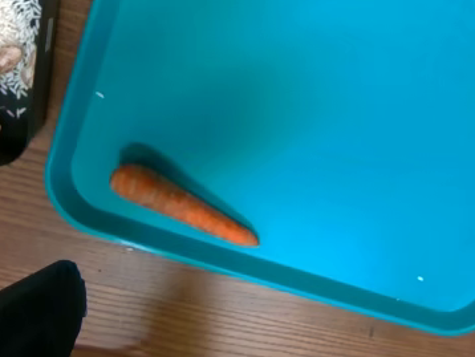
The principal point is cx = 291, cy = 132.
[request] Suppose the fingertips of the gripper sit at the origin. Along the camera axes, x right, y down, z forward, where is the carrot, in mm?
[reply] [-113, 4, 224]
